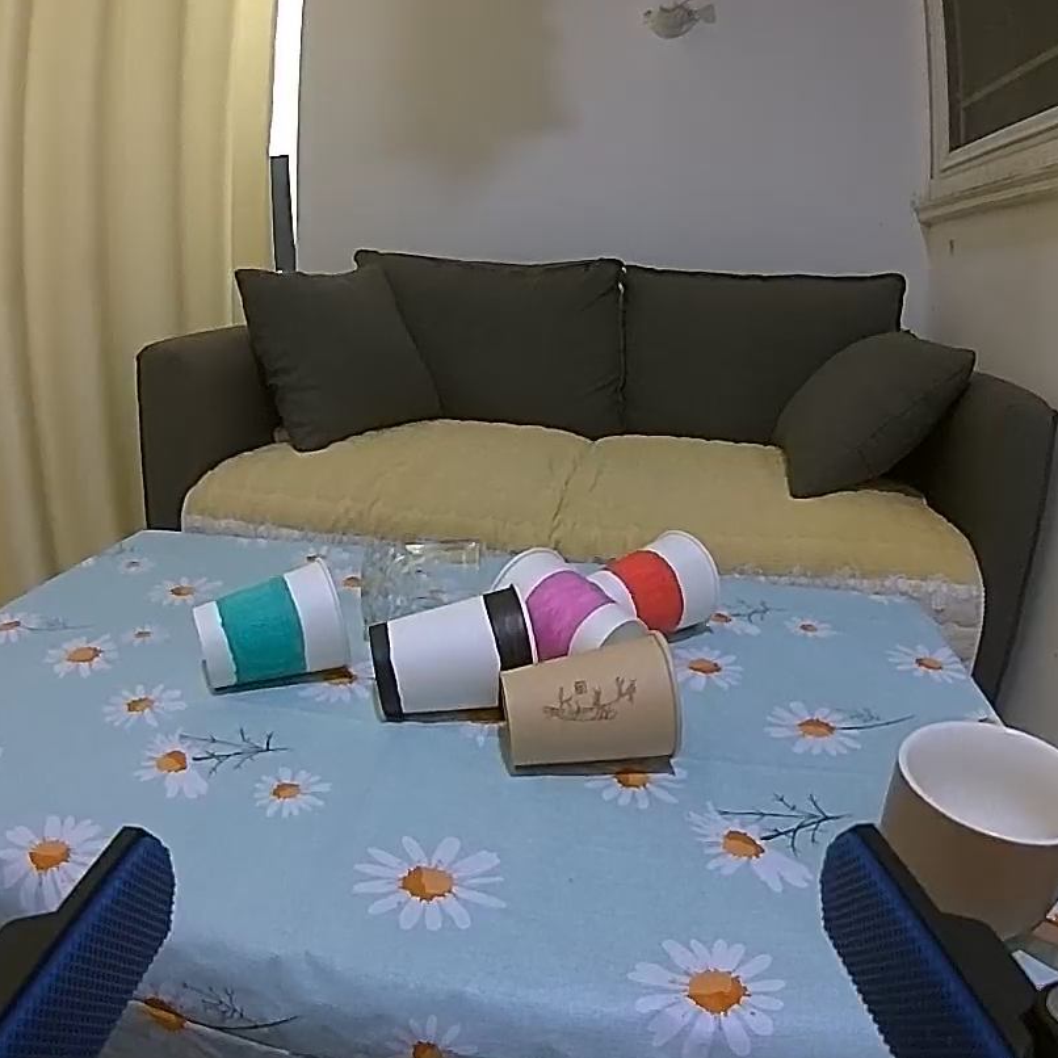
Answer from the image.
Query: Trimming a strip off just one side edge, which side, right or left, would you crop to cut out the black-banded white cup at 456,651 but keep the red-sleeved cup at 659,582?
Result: left
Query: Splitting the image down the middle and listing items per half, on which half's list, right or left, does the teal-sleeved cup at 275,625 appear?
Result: left
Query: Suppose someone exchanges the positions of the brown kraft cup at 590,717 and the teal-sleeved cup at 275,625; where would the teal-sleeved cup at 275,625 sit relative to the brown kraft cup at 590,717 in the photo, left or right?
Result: right
